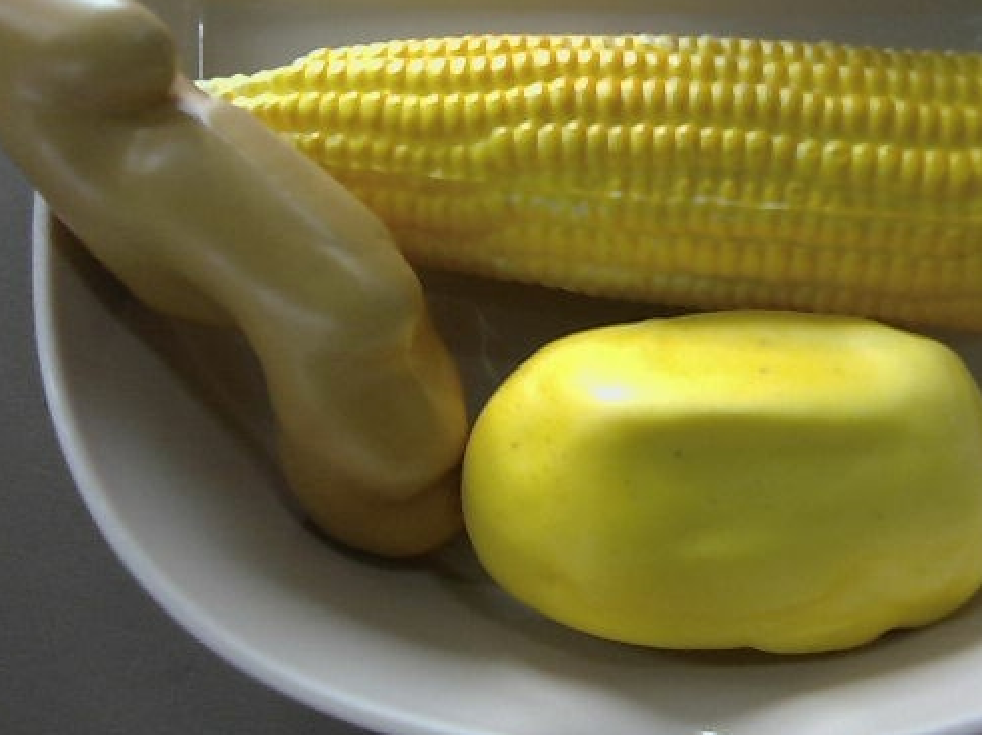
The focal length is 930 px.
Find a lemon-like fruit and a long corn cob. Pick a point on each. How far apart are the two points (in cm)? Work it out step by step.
Lemon-like fruit: at (774, 482), depth ≈ 14.0 cm
Long corn cob: at (697, 171), depth ≈ 15.4 cm
Offset in the image plane ≈ 5.0 cm
Depth offset = 15.4 - 14.0 = 1.4 cm
Straight-line distance = √(offset in the image plane² + depth offset²) = √(5.0² + 1.4²) = 5.2 cm
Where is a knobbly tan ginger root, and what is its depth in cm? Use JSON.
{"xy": [193, 203], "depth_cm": 13.7}
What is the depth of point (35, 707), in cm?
19.7
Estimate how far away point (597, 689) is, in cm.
14.6
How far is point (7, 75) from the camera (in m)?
0.134
